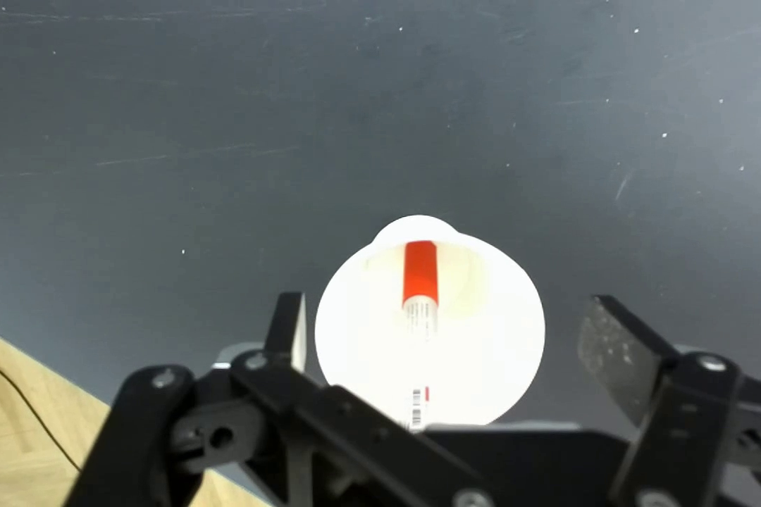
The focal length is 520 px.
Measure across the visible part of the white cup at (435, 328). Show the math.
Physical size ≈ 9.0 cm
Edges: (335, 272), (531, 382)
Apparent size = √((531 − 335)² + (382 − 272)²) = 225 px
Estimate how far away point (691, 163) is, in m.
0.280
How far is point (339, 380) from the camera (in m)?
0.215
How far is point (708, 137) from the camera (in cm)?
27.6
